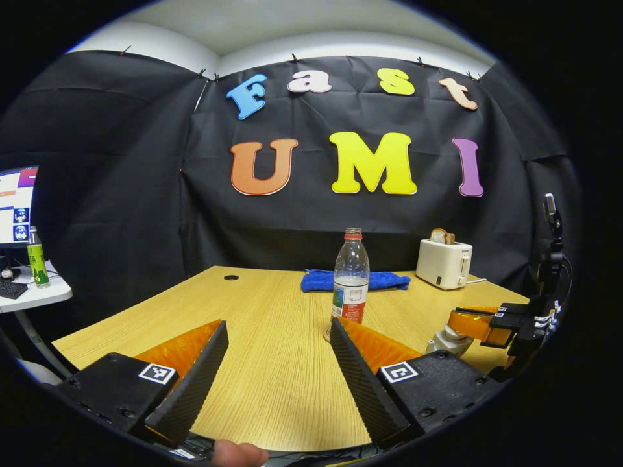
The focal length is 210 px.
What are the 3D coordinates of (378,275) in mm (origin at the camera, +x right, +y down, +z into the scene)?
(214, 148, 625)

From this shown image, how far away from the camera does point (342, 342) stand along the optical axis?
11.4 cm

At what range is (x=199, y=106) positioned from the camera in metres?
0.81

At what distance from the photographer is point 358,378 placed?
0.258 feet

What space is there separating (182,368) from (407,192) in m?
0.82

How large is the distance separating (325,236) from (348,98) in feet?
2.34

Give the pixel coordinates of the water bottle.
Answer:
[350,277]

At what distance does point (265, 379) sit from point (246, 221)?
25.65 inches

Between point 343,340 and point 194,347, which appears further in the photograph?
point 343,340

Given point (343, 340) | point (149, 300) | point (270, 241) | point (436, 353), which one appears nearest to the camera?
point (436, 353)

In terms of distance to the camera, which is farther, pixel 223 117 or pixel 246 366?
pixel 223 117

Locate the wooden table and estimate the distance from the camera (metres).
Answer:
(258, 363), 0.232 metres

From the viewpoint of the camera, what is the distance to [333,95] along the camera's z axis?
2.465 feet

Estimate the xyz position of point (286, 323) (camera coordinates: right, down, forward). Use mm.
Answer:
(-43, 198, 362)

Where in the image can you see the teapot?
[448,338]

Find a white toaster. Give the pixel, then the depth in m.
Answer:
(444, 263), 0.522 m

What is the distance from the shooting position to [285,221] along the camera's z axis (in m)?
0.75

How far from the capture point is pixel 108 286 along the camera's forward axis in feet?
1.50

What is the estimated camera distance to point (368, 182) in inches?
28.71

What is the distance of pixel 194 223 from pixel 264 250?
1.155 feet

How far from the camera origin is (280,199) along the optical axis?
0.76 metres
